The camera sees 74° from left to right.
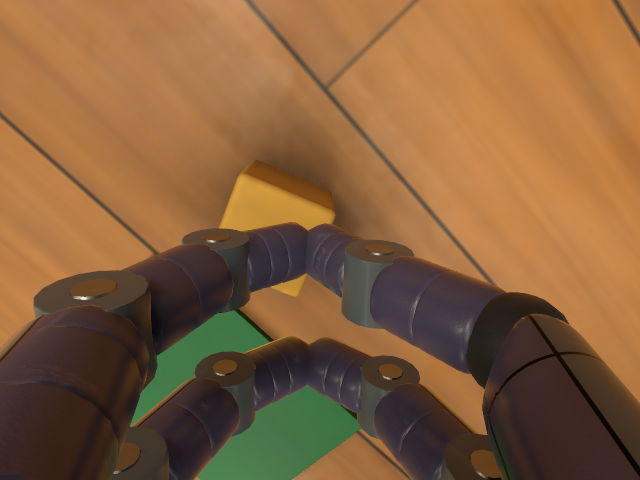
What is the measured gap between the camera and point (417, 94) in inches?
9.10

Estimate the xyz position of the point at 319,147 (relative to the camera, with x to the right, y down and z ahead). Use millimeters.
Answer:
(0, -53, 240)

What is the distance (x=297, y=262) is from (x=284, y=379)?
4.1 centimetres

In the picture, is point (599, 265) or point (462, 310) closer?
point (462, 310)

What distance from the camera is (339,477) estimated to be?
0.32m

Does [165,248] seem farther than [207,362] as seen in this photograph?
Yes

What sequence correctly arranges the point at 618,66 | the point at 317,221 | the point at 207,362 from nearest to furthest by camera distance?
the point at 207,362 → the point at 317,221 → the point at 618,66

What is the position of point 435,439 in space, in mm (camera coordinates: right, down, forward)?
(31, 53, 111)

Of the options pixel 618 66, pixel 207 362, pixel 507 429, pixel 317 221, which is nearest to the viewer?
pixel 507 429

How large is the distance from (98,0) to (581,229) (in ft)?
0.98

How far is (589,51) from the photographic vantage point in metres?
0.23

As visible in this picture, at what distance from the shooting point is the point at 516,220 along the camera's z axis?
0.26 m

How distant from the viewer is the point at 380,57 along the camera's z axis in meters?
0.23

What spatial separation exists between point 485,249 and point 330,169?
109 mm

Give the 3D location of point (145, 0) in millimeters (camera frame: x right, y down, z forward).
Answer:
(-89, -122, 215)

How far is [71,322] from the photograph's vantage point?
0.237ft

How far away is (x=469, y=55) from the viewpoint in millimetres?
225

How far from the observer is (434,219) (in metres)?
0.25

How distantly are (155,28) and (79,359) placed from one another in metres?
0.21

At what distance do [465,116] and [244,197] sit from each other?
13.2 cm

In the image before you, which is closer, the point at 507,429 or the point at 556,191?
the point at 507,429

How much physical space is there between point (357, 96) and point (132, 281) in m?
0.18

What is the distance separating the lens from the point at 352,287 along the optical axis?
0.12 meters
